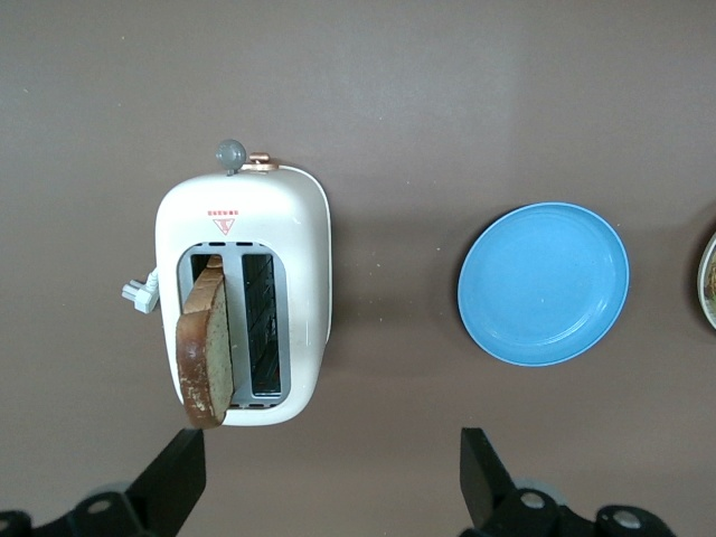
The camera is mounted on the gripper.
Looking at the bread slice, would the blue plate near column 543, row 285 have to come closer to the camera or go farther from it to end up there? closer
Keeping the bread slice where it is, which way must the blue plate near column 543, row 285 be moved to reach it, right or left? left
